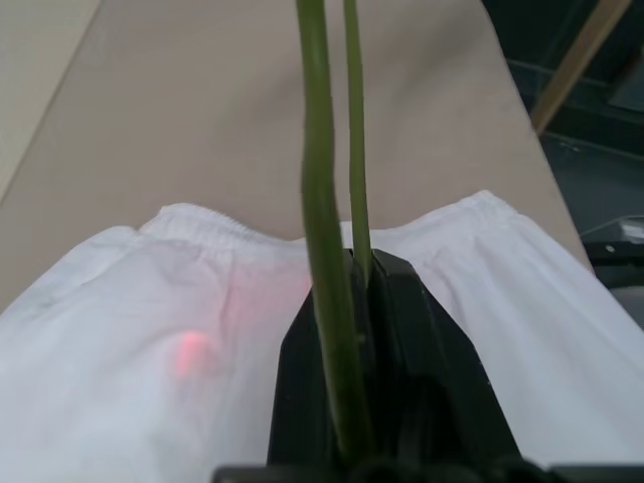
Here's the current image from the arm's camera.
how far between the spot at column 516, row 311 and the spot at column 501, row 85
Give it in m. ~0.210 m
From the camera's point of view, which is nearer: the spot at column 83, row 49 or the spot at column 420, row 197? The spot at column 420, row 197
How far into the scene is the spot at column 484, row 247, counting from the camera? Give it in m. ~0.227 m
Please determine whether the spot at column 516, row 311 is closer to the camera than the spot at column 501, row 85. Yes
